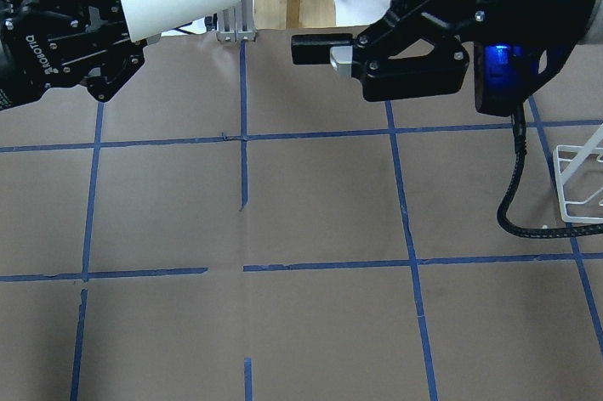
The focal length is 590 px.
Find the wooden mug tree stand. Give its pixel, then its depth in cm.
(295, 10), 116.9 cm
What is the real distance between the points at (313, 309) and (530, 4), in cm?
55.4
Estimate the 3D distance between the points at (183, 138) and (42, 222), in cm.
26.6
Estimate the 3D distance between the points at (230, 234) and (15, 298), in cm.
33.4
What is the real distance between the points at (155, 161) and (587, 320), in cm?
68.4
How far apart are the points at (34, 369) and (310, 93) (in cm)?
62.7
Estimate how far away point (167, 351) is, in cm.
83.4
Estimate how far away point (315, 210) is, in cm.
91.5
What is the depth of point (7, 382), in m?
0.831
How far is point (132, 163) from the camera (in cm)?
97.4
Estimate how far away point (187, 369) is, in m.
0.825
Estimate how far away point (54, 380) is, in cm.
82.9
